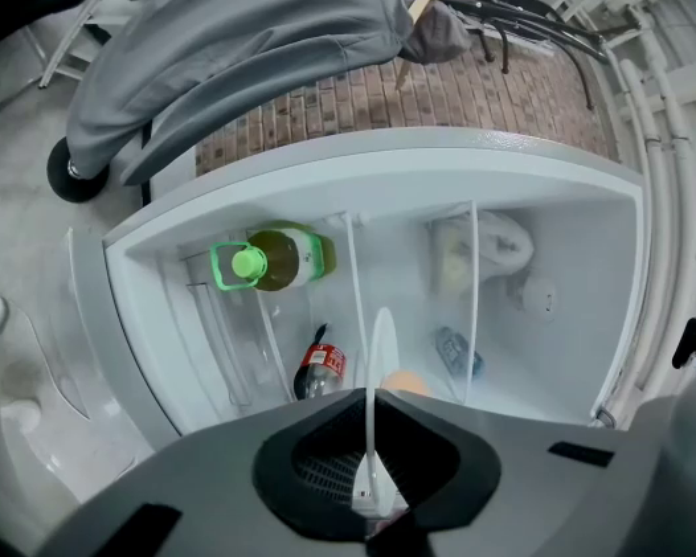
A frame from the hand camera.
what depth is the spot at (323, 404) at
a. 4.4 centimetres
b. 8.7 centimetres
b

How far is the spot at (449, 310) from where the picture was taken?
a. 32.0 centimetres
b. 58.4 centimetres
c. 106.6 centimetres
b

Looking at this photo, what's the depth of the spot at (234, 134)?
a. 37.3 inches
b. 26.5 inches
b

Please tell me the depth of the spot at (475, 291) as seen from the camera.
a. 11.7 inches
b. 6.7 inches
a

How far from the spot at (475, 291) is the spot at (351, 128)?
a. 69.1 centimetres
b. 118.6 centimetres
a

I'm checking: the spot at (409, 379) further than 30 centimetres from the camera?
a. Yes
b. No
b

